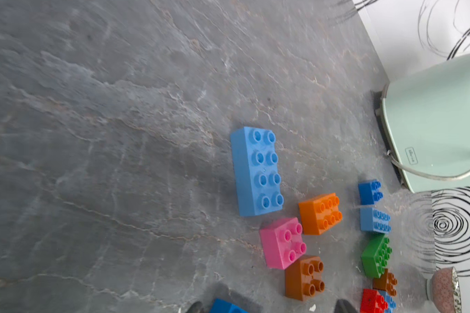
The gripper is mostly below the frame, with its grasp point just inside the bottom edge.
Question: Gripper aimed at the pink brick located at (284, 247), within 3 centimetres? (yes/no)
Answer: No.

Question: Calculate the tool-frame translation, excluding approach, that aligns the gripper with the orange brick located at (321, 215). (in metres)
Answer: right 0.05 / down 0.05

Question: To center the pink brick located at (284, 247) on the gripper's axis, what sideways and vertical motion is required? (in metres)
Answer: right 0.01 / down 0.04

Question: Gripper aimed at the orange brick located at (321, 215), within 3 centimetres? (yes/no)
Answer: No.

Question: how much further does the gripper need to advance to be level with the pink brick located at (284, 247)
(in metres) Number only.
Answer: 0.08

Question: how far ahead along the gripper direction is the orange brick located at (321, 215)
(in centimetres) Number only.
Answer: 13

